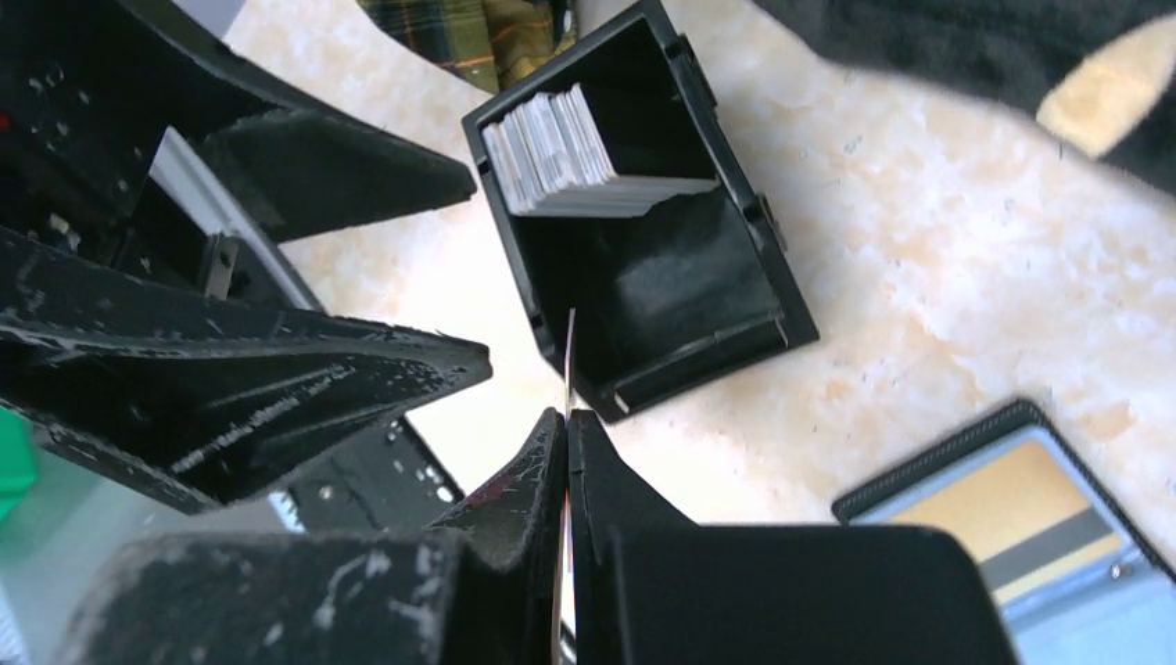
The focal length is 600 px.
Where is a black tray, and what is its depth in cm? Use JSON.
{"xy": [676, 283], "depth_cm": 34.7}
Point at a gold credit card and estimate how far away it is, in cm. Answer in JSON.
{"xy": [1014, 509], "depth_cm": 26.5}
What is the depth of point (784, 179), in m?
0.329
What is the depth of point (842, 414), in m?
0.308
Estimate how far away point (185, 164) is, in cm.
17.9
